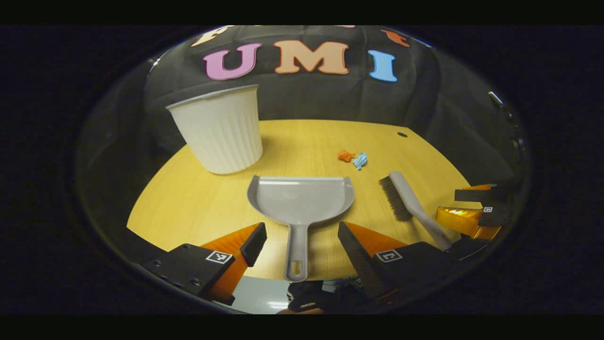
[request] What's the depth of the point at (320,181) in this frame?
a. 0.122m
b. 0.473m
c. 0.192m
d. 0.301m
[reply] d.
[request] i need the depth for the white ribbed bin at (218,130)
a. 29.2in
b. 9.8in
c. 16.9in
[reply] b.
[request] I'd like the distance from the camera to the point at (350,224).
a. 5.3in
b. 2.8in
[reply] a.
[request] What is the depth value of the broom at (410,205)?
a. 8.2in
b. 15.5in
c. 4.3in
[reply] a.
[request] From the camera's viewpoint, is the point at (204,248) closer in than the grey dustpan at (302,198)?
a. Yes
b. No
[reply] a.
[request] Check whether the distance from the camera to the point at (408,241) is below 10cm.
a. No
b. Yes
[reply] a.
